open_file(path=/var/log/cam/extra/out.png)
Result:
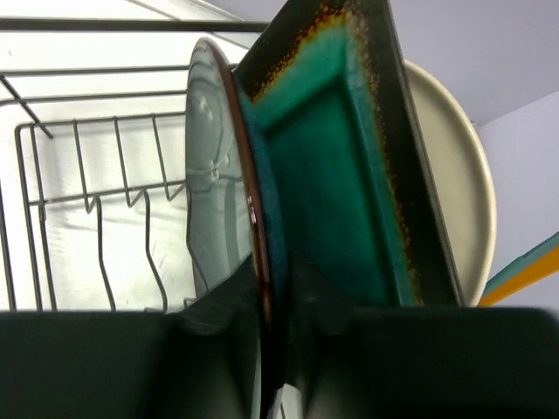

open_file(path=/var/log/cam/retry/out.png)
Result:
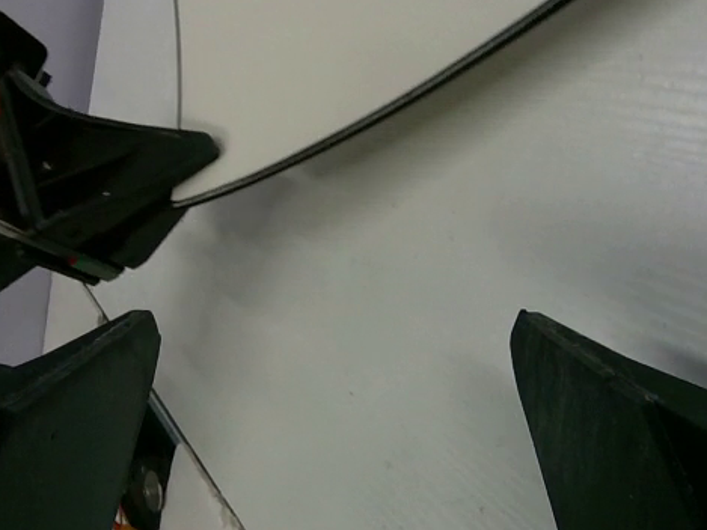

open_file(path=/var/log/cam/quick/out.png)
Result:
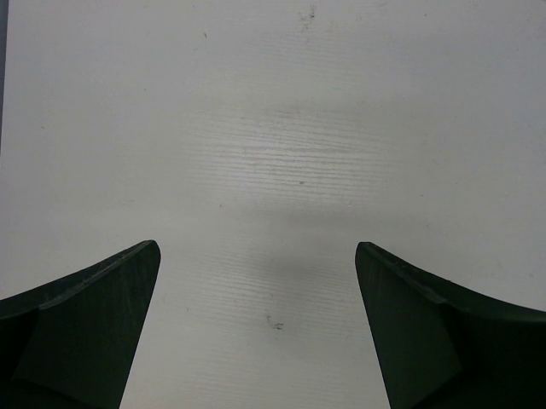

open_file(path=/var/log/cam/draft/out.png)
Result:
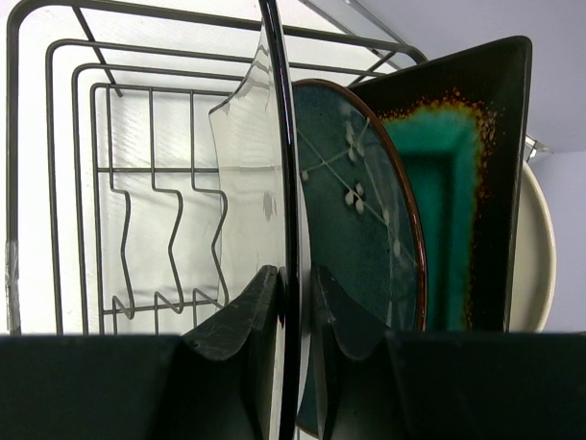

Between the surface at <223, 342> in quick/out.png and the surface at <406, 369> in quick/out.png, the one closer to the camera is the surface at <406, 369> in quick/out.png.
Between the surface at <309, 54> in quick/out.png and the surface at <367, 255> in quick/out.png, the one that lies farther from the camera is the surface at <309, 54> in quick/out.png.
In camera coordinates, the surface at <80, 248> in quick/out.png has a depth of 12.4 inches.
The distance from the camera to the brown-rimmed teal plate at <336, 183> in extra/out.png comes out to 6.9 inches.
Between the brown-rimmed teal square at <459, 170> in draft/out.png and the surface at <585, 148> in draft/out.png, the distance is 14.0 inches.
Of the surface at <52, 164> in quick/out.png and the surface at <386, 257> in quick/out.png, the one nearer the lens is the surface at <386, 257> in quick/out.png.
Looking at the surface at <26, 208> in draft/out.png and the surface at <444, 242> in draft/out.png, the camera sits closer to the surface at <444, 242> in draft/out.png.
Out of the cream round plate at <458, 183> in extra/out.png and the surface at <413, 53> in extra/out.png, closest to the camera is the cream round plate at <458, 183> in extra/out.png.
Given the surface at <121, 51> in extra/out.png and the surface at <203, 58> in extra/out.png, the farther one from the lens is the surface at <121, 51> in extra/out.png.
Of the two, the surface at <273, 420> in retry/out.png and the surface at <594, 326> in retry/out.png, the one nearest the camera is the surface at <594, 326> in retry/out.png.
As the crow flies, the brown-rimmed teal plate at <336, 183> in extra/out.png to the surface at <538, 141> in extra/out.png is 12.6 inches.
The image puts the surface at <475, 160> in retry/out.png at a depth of 8.6 inches.
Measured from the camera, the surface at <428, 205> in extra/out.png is 4.9 inches away.
